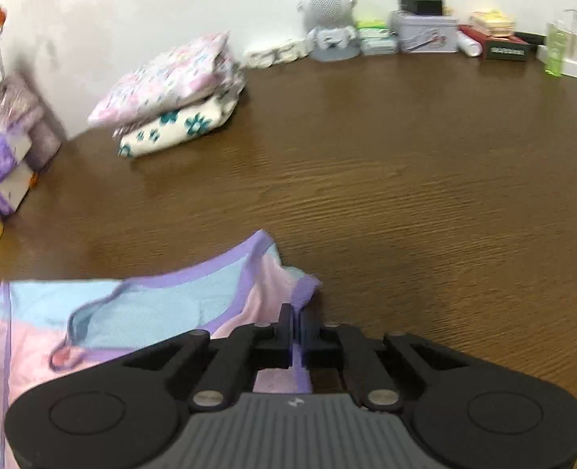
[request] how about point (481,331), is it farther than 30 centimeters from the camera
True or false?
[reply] false
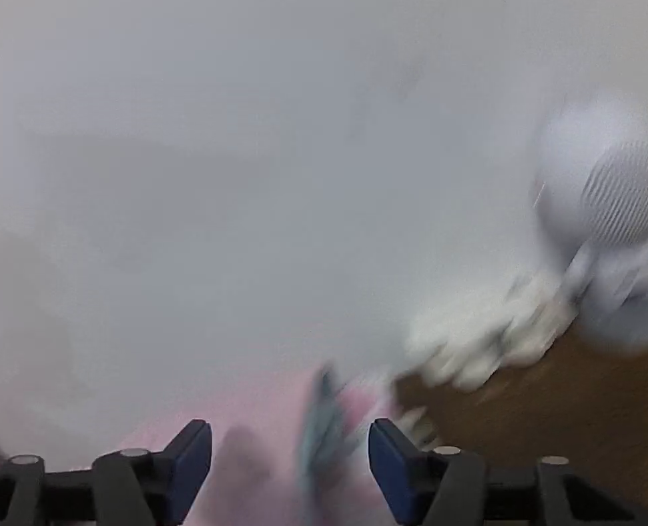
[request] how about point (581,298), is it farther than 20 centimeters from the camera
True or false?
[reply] true
